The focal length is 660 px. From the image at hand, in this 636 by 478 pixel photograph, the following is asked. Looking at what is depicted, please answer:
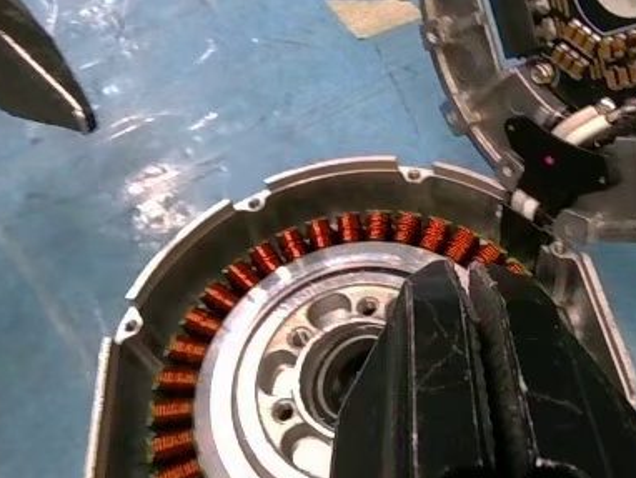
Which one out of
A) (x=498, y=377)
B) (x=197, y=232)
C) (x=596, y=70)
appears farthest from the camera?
(x=197, y=232)

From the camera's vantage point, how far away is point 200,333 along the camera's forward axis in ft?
0.427

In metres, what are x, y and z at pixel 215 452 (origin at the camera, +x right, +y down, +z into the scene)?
(-0.017, 0.037, 0.116)

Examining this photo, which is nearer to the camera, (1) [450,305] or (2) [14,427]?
(1) [450,305]

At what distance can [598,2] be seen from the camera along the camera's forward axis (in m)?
0.103

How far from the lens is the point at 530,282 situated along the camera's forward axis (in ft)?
0.290

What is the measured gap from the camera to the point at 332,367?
0.400ft

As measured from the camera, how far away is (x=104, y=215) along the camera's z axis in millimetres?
199

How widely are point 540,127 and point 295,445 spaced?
70 millimetres

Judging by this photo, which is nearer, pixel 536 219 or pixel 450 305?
pixel 450 305

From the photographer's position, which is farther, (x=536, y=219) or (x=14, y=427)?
(x=14, y=427)

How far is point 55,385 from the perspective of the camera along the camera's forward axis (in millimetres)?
171

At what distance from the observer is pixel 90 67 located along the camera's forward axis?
237 millimetres

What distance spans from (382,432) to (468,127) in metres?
0.080

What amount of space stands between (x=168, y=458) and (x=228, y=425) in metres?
0.011

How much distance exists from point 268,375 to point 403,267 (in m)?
0.032

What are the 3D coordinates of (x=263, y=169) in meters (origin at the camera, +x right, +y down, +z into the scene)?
(-0.015, -0.020, 0.193)

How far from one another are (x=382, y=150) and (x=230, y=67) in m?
0.070

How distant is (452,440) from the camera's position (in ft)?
0.202

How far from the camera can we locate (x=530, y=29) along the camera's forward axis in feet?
0.372

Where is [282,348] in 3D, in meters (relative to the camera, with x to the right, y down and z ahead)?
(-0.006, 0.020, 0.123)

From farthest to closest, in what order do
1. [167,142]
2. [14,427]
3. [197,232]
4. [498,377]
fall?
1. [167,142]
2. [14,427]
3. [197,232]
4. [498,377]
